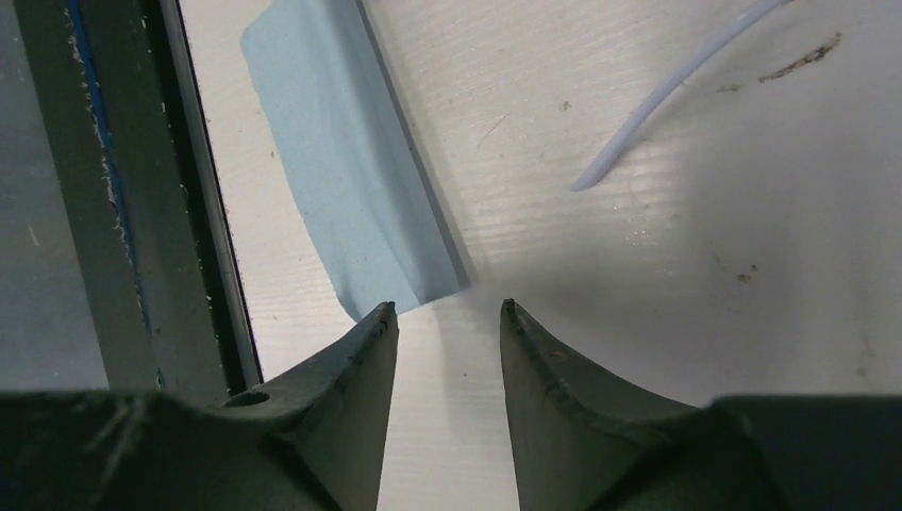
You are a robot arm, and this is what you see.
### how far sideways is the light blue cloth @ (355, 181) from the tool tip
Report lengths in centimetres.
3.7 to the left

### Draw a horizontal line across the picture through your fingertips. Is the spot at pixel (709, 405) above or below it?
below

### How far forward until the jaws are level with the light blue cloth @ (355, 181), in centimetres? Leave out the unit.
6.0

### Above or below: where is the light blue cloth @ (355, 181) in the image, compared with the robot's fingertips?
above

